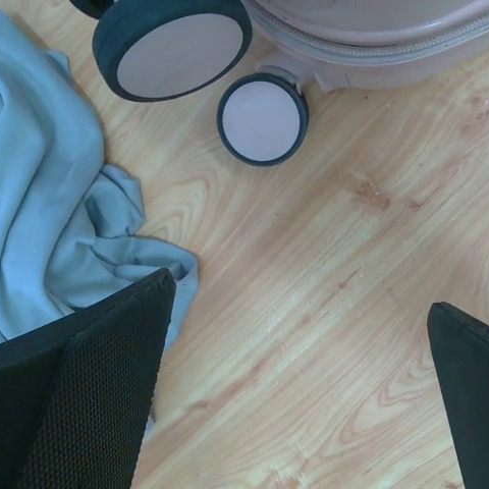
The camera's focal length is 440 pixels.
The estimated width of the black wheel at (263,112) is 0.057 metres.
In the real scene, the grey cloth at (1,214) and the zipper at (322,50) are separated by 0.236 metres, point to point.
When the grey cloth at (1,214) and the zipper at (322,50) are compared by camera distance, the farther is the grey cloth.
